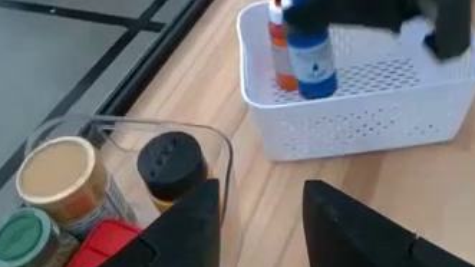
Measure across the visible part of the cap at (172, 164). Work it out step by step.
Physical size ≈ 4.1 cm
Endpoints: (144, 180), (200, 150)
Apparent size = √((200 - 144)² + (180 - 150)²) = 64 px
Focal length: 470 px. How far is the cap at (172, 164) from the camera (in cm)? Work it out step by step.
Depth = focal length · physical size / apparent size = 470 · 4.1 / 64 = 30.1 cm
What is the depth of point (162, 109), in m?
0.510
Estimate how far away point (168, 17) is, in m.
2.146
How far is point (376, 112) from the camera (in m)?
0.371
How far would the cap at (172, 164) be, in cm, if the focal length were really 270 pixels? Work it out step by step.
Depth = focal length · physical size / apparent size = 270 · 4.1 / 64 = 17.3 cm
